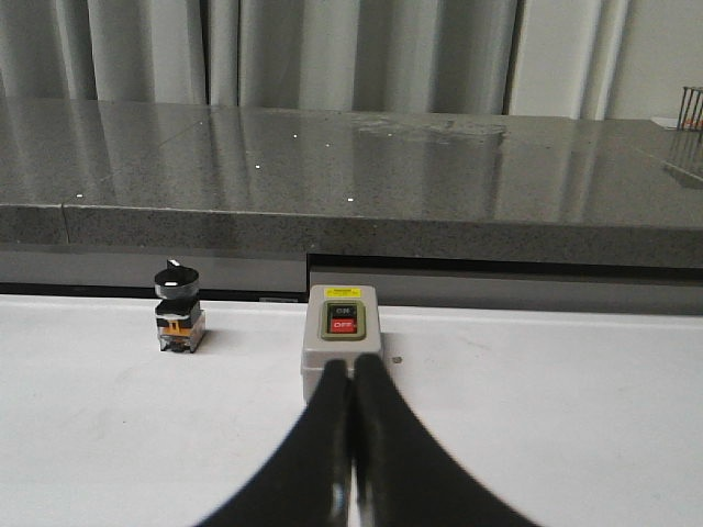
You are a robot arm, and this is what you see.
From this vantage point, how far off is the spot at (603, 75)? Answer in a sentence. In camera coordinates, the spot at (603, 75) has a depth of 103.4 centimeters.
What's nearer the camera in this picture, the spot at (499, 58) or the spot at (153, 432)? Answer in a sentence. The spot at (499, 58) and the spot at (153, 432) differ in depth, and the closer of them is the spot at (153, 432).
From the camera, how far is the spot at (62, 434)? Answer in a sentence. The spot at (62, 434) lies at roughly 36.6 centimeters from the camera.
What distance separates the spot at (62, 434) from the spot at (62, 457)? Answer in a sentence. The distance of the spot at (62, 434) from the spot at (62, 457) is about 2.3 centimeters.
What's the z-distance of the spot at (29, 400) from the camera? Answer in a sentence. From the viewpoint of this photo, the spot at (29, 400) is 39.4 centimeters away.
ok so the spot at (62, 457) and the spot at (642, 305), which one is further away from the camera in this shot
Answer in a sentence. Between the spot at (62, 457) and the spot at (642, 305), the object deeper in the scene is the spot at (642, 305).
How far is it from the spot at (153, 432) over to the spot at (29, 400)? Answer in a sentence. The spot at (153, 432) and the spot at (29, 400) sit about 10.2 centimeters from each other.
